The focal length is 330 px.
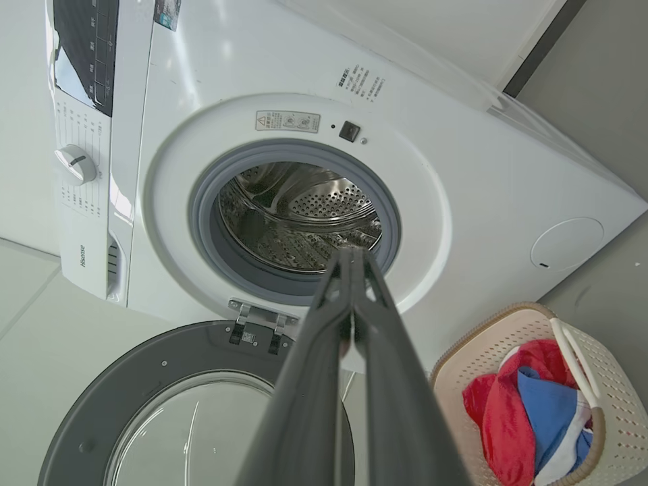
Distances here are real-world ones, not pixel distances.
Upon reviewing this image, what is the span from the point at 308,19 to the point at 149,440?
609mm

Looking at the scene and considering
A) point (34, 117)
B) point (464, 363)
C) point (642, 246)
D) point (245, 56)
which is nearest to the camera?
point (245, 56)

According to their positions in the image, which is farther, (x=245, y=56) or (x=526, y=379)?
(x=526, y=379)

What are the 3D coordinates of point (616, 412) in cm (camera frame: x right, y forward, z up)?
(33.0, 34.4, -19.2)

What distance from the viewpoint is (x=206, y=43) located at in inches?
14.28

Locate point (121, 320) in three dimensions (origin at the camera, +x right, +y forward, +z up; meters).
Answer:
(-0.767, 1.308, -0.294)

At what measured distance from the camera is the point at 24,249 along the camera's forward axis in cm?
145.6

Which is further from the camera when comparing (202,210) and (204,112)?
(202,210)

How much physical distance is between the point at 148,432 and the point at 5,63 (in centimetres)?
114.7

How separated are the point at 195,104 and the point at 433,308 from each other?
505 mm

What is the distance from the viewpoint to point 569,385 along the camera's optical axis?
441mm

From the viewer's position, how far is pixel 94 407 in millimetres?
513

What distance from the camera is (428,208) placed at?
19.46 inches

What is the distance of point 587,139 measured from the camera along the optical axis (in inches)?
24.89

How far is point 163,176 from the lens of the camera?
48.9cm

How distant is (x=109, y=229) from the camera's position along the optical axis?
1.830 feet

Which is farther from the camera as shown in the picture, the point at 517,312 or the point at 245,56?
the point at 517,312

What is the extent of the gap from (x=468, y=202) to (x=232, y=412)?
0.50m

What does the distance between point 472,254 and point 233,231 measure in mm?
440

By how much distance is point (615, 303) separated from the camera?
0.48m

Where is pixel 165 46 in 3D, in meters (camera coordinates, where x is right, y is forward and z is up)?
(-0.174, 0.371, 0.216)

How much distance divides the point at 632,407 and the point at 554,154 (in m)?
0.33

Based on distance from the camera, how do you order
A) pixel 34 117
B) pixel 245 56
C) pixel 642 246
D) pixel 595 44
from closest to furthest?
pixel 245 56, pixel 642 246, pixel 595 44, pixel 34 117
